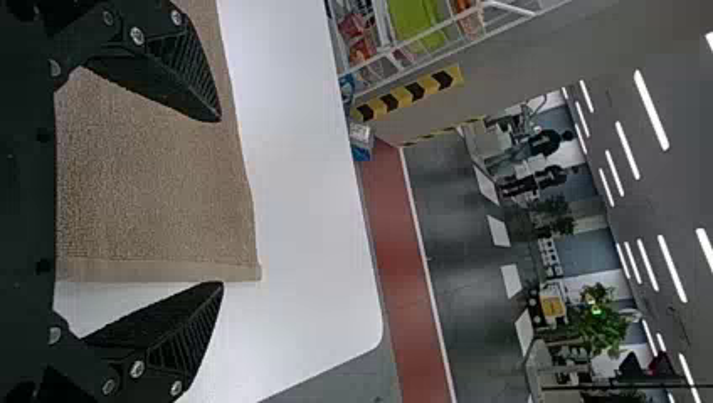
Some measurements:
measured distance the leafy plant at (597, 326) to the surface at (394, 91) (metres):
7.68
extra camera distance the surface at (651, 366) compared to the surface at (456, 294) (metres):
1.34
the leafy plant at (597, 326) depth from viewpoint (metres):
7.50
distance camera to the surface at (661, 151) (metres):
5.47
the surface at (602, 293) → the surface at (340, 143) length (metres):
10.59
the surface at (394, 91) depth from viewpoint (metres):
2.41
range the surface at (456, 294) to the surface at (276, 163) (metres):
3.57
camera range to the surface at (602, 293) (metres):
8.98
